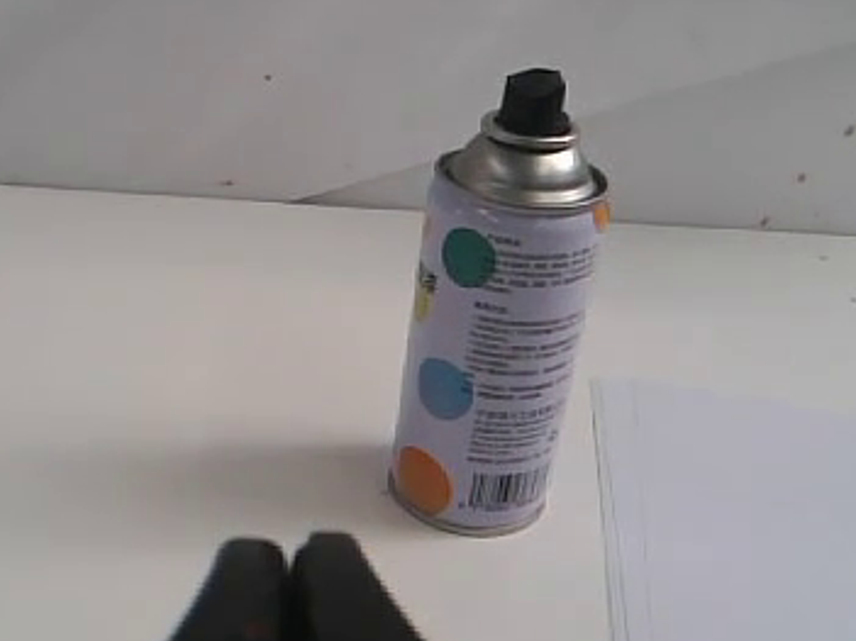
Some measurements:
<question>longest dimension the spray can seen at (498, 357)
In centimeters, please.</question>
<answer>roughly 16.6 cm</answer>
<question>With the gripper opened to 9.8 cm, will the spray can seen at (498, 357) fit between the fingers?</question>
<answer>yes</answer>
